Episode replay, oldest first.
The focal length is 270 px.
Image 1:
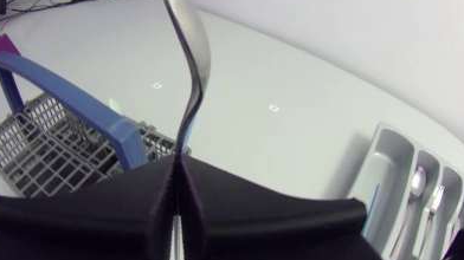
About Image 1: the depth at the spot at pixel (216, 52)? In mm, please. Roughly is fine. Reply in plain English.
Close to 634 millimetres.
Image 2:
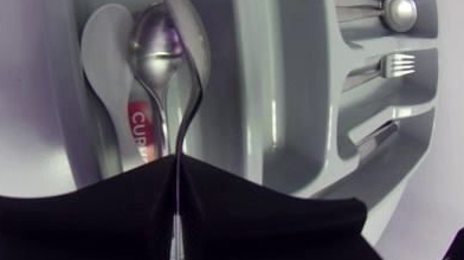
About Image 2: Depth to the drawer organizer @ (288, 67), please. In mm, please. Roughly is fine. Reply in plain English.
It's roughly 141 millimetres from the lens.
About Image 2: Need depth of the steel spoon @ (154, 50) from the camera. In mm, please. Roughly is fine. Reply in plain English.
It's roughly 96 millimetres from the lens.
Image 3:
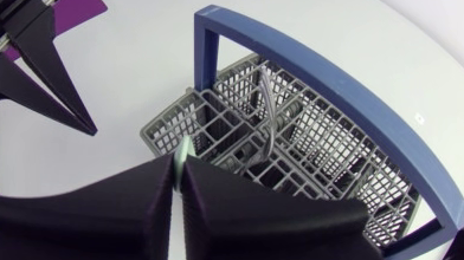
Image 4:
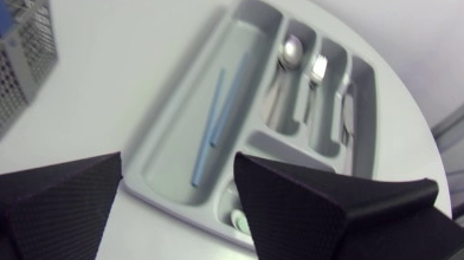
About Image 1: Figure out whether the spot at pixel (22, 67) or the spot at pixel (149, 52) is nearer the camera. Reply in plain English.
The closer one is the spot at pixel (22, 67).
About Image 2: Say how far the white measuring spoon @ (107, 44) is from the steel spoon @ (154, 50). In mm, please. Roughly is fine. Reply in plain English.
I'd say 20 millimetres.
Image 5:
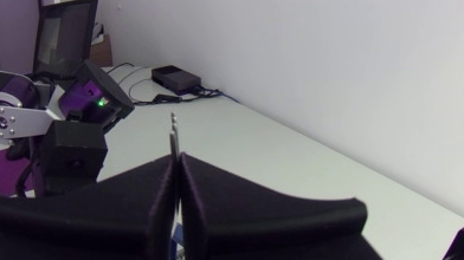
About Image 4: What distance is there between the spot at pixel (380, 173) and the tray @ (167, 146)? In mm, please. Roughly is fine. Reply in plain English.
That's roughly 343 millimetres.
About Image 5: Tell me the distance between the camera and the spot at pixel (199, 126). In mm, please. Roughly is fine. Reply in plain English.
861 millimetres or so.
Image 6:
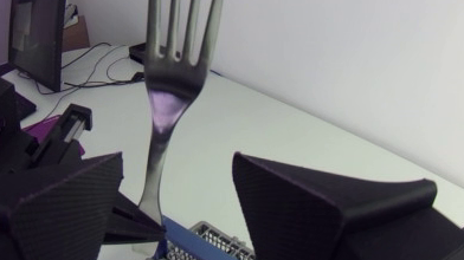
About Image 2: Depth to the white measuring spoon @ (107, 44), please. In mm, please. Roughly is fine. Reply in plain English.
About 93 millimetres from the camera.
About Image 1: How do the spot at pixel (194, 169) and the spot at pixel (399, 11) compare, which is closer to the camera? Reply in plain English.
The spot at pixel (194, 169).
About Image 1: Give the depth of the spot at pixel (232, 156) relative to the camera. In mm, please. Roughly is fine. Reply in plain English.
422 millimetres from the camera.
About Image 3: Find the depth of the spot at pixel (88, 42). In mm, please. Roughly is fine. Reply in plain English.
I'd estimate 448 millimetres.
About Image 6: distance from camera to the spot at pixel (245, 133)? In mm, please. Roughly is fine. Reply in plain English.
Roughly 699 millimetres.
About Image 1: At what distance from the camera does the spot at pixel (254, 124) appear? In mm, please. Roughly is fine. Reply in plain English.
477 millimetres.
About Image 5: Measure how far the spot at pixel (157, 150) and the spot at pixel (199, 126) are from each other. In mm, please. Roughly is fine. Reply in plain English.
About 178 millimetres.
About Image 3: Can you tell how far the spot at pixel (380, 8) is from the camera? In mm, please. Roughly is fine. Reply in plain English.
It's 525 millimetres away.
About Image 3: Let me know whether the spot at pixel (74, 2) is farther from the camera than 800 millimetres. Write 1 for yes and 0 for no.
0
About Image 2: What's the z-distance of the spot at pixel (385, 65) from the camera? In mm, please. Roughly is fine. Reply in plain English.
The spot at pixel (385, 65) sits about 244 millimetres away.
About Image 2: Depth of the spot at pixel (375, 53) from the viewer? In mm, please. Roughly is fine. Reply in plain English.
The camera is 192 millimetres from the spot at pixel (375, 53).
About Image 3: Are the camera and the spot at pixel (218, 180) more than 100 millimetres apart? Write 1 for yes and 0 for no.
0
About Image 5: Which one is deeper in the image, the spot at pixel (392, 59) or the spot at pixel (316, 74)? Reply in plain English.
The spot at pixel (316, 74) is farther.
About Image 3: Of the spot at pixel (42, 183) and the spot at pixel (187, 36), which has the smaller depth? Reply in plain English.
The spot at pixel (42, 183) sits closer.
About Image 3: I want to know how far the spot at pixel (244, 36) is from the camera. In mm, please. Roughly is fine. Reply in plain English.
Maybe 140 millimetres.
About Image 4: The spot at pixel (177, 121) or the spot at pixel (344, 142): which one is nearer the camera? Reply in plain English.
That would be the spot at pixel (177, 121).
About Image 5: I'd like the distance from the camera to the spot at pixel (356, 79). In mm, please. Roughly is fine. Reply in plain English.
660 millimetres.
